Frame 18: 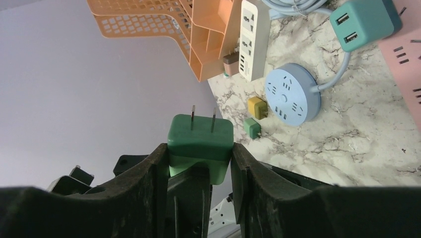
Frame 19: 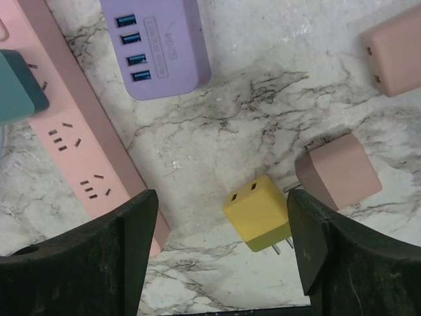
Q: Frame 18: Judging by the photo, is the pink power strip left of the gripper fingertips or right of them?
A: Right.
